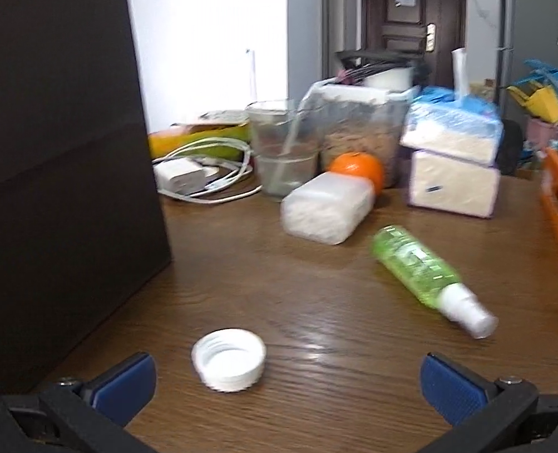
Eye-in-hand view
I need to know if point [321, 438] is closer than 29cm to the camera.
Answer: yes
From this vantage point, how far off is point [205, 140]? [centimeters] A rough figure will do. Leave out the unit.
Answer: 57
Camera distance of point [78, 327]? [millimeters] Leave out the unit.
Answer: 258
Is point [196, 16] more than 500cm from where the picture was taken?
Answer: no
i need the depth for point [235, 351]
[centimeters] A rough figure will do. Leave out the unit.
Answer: 24
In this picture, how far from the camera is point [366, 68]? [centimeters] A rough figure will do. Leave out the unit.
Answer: 47
